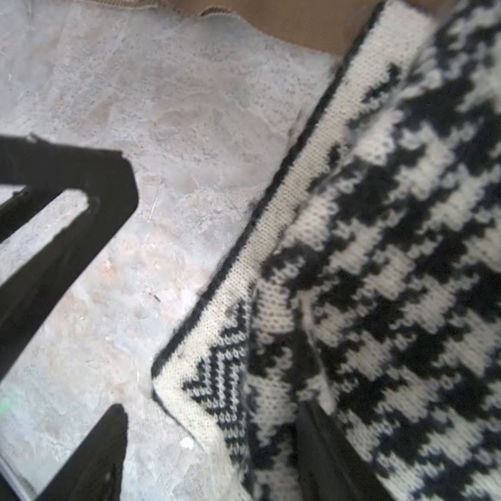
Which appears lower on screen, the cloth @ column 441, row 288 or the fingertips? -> the fingertips
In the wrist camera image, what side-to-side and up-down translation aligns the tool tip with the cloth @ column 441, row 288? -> 3.0 inches right, then 1.0 inches up
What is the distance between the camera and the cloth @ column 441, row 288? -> 4.2 inches
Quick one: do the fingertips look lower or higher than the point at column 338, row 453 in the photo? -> higher
